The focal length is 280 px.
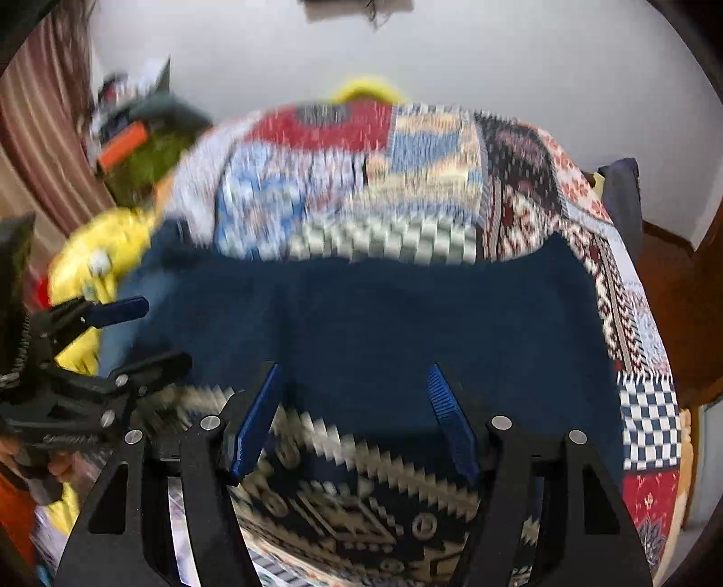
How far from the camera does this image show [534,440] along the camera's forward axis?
64mm

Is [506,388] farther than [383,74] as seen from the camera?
No

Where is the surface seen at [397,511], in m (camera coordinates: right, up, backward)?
(0.020, -0.095, -0.098)

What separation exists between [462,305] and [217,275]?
20.3 centimetres

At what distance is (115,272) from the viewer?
0.32 meters

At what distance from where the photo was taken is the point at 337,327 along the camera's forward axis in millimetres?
160

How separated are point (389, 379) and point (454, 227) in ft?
0.61

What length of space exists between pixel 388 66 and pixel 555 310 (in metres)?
1.12

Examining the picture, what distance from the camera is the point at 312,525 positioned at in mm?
98

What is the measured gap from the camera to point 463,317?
152 millimetres

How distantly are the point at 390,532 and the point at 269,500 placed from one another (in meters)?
0.06

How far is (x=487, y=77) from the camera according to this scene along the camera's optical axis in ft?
2.32

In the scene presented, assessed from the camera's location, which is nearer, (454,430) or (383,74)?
(454,430)

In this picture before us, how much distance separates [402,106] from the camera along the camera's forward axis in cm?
44.3

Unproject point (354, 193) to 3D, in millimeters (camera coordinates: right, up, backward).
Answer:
(1, 136, -339)

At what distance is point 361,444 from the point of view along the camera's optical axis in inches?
4.65

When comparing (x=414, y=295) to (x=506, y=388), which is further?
(x=414, y=295)
